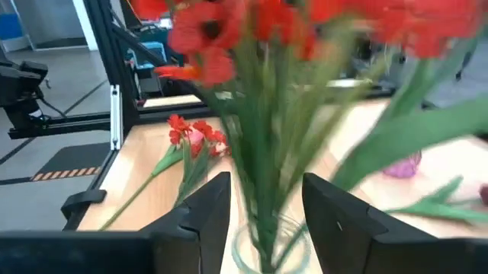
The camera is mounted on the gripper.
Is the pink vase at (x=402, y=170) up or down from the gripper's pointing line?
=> Move the gripper down.
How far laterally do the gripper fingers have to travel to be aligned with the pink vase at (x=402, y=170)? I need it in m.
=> Close to 0.242 m right.
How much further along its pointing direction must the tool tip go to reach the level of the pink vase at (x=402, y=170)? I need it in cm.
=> 25.3 cm or so.
